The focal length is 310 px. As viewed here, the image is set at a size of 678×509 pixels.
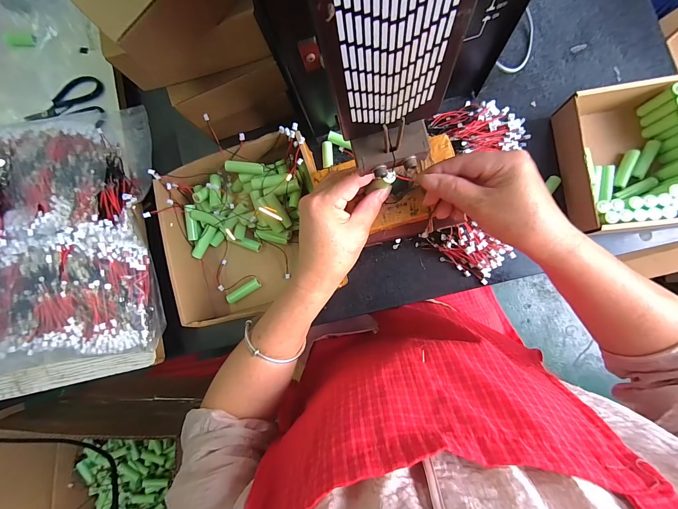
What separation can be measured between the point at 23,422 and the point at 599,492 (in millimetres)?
756

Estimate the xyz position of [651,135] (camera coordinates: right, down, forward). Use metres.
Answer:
(0.390, -0.149, 0.381)

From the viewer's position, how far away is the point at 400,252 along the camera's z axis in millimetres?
409

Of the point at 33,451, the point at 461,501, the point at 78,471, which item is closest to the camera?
the point at 461,501

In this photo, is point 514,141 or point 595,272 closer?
point 595,272

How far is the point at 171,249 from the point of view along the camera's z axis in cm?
38.2

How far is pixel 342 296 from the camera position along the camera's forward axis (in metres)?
0.413

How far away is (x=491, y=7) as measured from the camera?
28.1cm

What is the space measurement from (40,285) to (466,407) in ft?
1.557

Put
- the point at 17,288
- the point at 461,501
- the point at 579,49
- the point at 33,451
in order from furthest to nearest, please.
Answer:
the point at 33,451, the point at 579,49, the point at 17,288, the point at 461,501

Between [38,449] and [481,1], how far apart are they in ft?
3.195

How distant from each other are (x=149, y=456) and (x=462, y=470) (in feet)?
2.241

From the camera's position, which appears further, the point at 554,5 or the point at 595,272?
the point at 554,5

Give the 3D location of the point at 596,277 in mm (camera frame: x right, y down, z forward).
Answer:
(201, 18, 239)

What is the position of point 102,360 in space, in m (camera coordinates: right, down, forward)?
(-0.322, 0.144, 0.416)

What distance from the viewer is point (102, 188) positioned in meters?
0.395

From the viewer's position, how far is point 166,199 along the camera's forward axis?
0.395 m

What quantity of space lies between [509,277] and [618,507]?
0.263 meters

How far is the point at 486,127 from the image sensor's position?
39.8 cm

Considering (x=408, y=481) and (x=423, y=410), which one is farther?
(x=423, y=410)

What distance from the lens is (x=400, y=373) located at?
25.3 cm

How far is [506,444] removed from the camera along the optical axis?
7.41 inches

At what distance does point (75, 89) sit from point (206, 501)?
562mm
